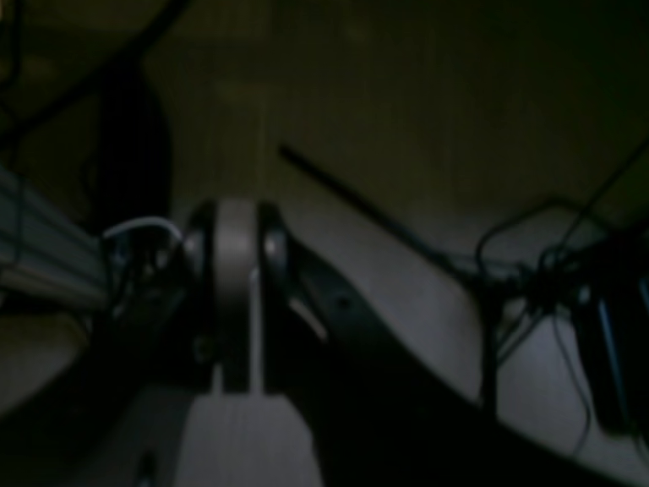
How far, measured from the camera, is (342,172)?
50.6 centimetres

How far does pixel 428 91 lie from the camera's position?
544 mm

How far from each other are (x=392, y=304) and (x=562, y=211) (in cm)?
21.8

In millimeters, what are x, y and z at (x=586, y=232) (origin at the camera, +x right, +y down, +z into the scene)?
(281, -11, 556)

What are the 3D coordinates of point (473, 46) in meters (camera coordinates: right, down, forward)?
(0.165, -0.224, 0.567)

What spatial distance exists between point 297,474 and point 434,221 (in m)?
0.30

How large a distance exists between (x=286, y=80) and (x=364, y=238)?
7.51 inches

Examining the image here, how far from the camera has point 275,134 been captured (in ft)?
1.63

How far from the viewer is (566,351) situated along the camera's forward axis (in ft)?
1.75

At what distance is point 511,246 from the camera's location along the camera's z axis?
1.745 feet

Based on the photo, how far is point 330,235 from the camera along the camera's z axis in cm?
49.3

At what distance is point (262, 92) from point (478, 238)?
27.9 cm

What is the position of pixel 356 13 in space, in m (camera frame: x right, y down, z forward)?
(0.032, -0.257, 0.541)

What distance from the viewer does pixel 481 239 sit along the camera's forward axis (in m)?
0.53

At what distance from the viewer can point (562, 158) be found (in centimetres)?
56.5

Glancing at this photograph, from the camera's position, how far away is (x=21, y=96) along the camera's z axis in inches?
17.39

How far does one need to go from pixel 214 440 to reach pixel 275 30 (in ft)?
1.44

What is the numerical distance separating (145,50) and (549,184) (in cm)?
46.3
